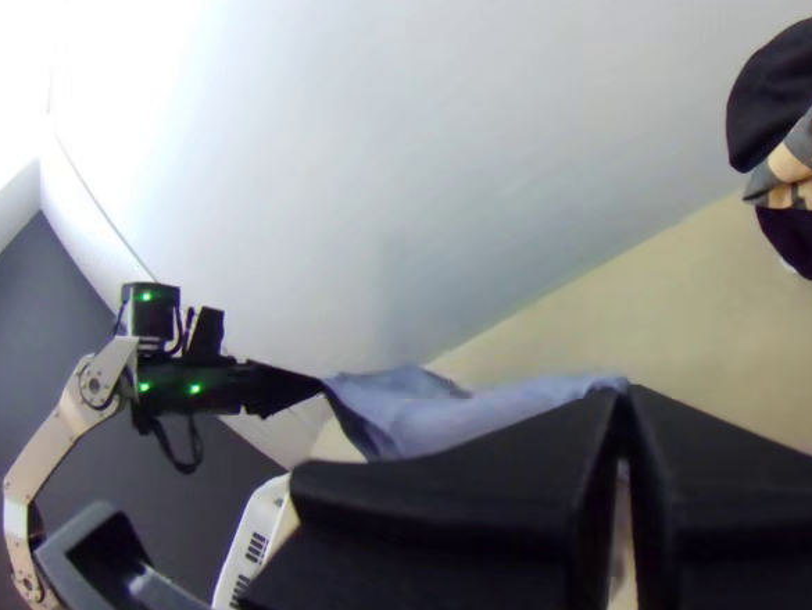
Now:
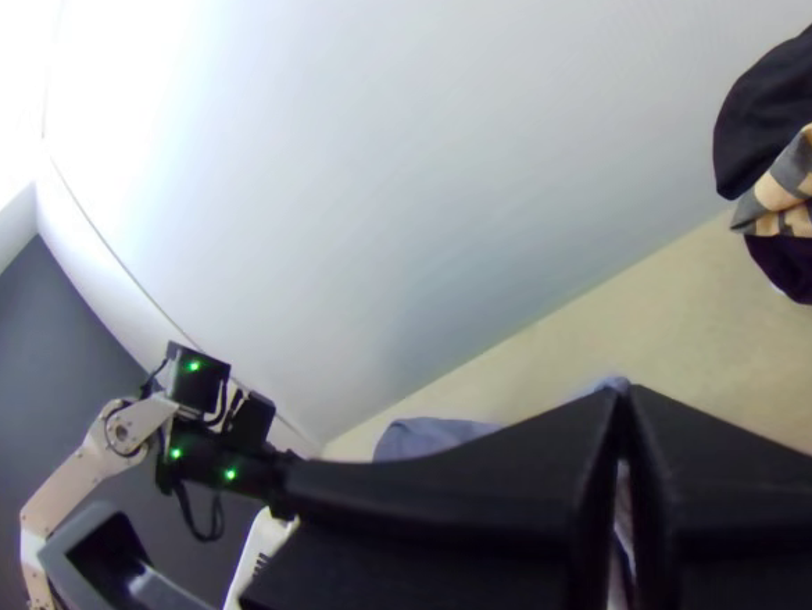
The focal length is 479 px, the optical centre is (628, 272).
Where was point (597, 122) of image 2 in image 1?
[608, 101]
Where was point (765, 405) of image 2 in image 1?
[773, 381]
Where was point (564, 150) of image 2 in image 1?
[573, 128]
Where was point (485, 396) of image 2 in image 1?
[487, 373]
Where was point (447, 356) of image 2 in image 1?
[450, 335]
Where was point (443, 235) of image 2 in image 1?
[449, 212]
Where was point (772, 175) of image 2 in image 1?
[786, 146]
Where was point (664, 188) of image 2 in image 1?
[673, 168]
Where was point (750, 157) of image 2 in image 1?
[763, 130]
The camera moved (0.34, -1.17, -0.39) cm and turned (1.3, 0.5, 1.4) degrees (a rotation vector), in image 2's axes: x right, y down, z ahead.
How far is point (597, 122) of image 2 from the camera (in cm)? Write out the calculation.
In image 1: (608, 101)
Lens distortion: too large to triangulate
Depth by eye ≈ 54.6 cm
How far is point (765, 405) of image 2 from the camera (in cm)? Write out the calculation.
In image 1: (773, 381)
Lens distortion: too large to triangulate
Depth by eye ≈ 29.1 cm
